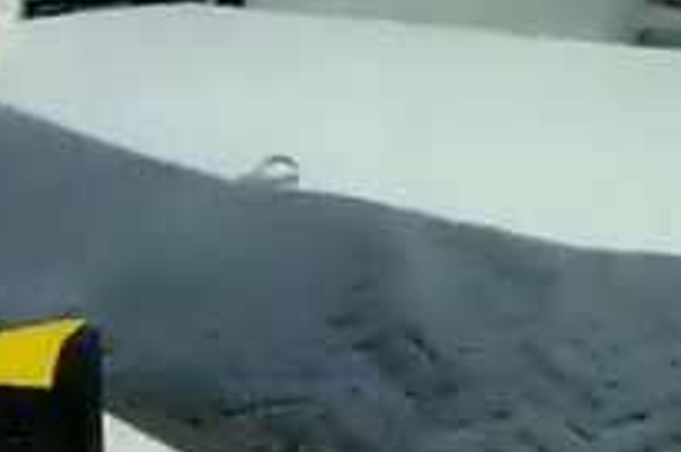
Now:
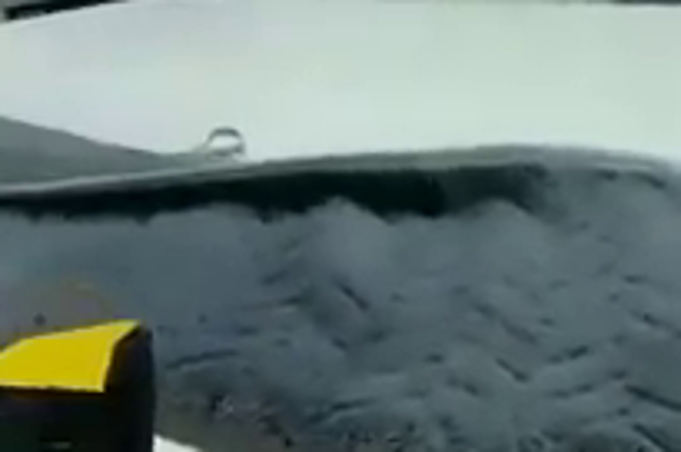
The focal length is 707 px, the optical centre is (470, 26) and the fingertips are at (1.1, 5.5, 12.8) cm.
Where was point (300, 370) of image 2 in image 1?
[374, 420]
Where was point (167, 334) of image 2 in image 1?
[239, 373]
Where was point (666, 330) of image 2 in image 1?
out of view
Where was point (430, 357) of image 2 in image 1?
[498, 413]
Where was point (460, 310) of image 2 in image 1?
[525, 368]
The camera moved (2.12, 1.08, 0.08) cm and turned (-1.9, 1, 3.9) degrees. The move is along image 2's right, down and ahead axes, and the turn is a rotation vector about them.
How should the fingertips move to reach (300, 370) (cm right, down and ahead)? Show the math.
Match in image 1: (374, 420)
Lens distortion: too large to triangulate
Depth by eye ≈ 17.2 cm
Right of the camera ≈ -4.6 cm
Down from the camera ≈ 9.4 cm
Offset = (right, down, depth) - fingertips = (-4.6, 9.4, 17.2) - (1.1, 5.5, 12.8) = (-5.7, 3.9, 4.4) cm
Would closing now pinch that exact spot? no
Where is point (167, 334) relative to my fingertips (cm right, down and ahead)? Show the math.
Match in image 1: (239, 373)
Lens distortion: too large to triangulate
Depth by eye ≈ 18.4 cm
Right of the camera ≈ -9.1 cm
Down from the camera ≈ 9.3 cm
Offset = (right, down, depth) - fingertips = (-9.1, 9.3, 18.4) - (1.1, 5.5, 12.8) = (-10.2, 3.8, 5.6) cm
Would closing now pinch that exact spot? no
